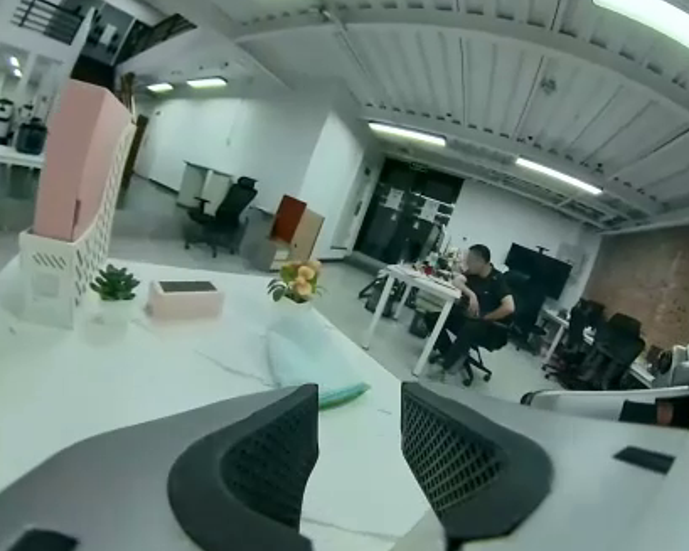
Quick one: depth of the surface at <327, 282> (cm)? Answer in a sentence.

The surface at <327, 282> lies at roughly 358.3 centimetres from the camera.

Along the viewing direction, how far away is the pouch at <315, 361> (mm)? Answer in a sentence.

The distance between the lens and the pouch at <315, 361> is 412 millimetres.

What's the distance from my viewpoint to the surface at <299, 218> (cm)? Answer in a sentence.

The range from the camera to the surface at <299, 218> is 332.6 centimetres.

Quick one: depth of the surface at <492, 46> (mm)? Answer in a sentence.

In camera coordinates, the surface at <492, 46> has a depth of 1473 millimetres.

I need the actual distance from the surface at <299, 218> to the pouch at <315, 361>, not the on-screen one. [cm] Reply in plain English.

Straight-line distance, the surface at <299, 218> to the pouch at <315, 361>: 310.5 centimetres.

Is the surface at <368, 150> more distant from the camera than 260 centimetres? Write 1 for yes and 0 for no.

1

